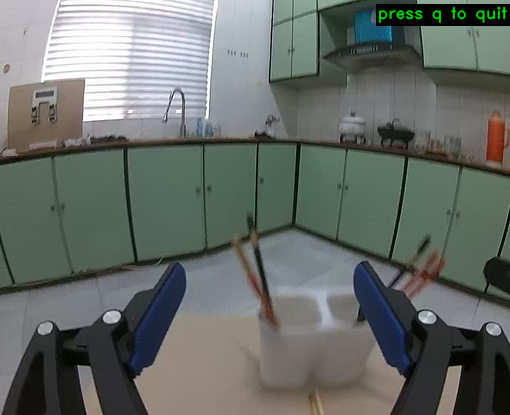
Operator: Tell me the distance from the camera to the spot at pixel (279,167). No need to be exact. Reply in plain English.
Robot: The image puts the spot at pixel (279,167) at a depth of 7 feet.
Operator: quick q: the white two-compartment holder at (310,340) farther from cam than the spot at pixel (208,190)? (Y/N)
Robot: N.
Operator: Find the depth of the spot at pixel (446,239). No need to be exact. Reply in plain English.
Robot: The spot at pixel (446,239) appears at a camera distance of 4 feet.
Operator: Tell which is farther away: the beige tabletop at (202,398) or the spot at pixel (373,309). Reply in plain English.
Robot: Of the two, the beige tabletop at (202,398) and the spot at pixel (373,309), the farther is the beige tabletop at (202,398).
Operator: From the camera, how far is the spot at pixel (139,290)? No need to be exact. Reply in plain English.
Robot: The image puts the spot at pixel (139,290) at a depth of 4 feet.
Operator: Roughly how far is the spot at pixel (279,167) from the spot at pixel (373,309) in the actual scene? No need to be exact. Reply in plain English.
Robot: The spot at pixel (279,167) and the spot at pixel (373,309) sit about 6 feet from each other.
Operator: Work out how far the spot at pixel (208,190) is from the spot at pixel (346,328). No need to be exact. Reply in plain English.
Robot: The straight-line distance between the spot at pixel (208,190) and the spot at pixel (346,328) is 5 feet.
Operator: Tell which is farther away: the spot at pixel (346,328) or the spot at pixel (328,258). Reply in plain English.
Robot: Of the spot at pixel (346,328) and the spot at pixel (328,258), the more distant from the viewpoint is the spot at pixel (328,258).
